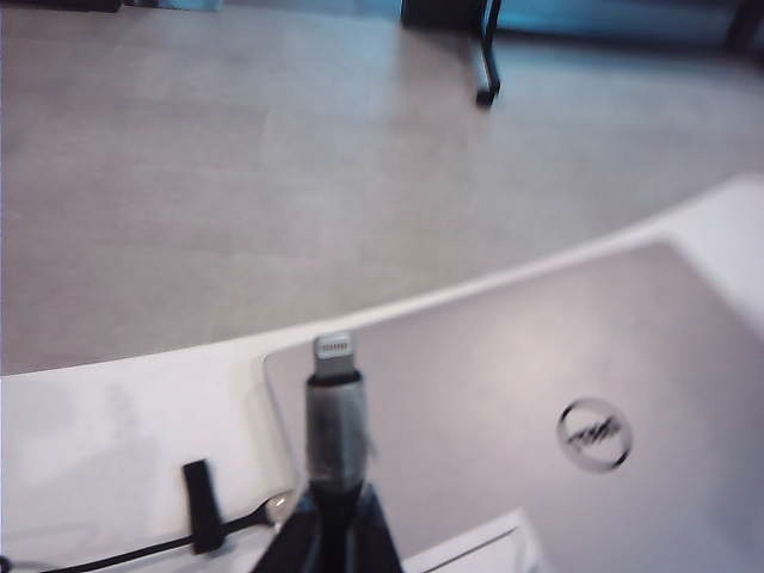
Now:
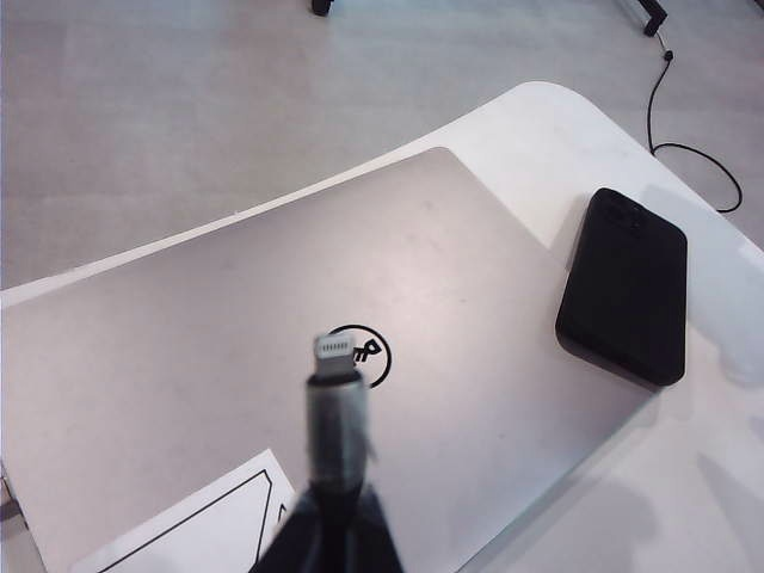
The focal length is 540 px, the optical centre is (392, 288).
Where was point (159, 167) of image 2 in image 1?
[330, 236]
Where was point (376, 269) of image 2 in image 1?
[609, 354]
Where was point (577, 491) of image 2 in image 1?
out of view
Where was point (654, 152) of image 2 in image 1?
out of view
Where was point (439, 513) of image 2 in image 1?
out of view
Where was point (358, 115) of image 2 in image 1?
[514, 198]
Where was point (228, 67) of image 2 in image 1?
[397, 151]
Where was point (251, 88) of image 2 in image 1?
[415, 170]
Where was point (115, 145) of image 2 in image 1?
[296, 213]
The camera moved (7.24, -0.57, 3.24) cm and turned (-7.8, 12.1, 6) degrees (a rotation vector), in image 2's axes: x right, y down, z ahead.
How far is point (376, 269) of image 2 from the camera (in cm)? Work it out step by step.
In image 1: (609, 354)
Lens distortion: small
With the camera's turn undone = (609, 354) rotated by (7.8, -12.1, -6) degrees = (486, 263)
Disparity in x = 486 - 376 = 110 px
Pixels from centre = 486 - 392 = 94 px
Depth = (focal length * move right - pixels from centre * move ahead) / disparity = (540 * 7.24 - 94 * 3.24) / 110 = (3909.6 - 304.56) / 110 = 3605.04 / 110 = 32.8 cm
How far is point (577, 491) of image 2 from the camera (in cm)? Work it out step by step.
In image 1: out of view, so can't triangulate
Depth by eye: about 29.8 cm
